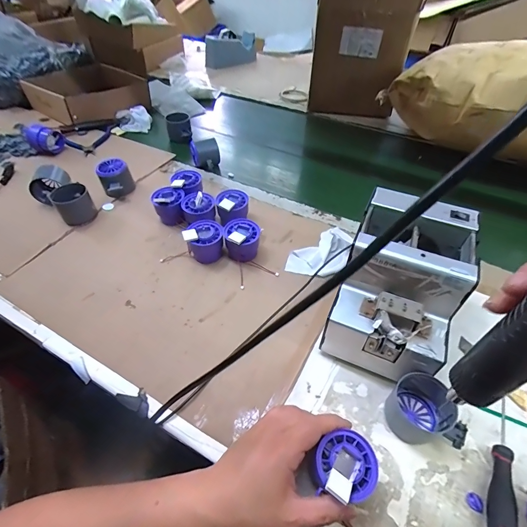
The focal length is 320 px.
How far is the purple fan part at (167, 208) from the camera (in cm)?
56.3
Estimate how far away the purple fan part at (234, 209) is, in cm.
56.0
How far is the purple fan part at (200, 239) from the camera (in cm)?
50.8
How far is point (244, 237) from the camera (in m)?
0.481
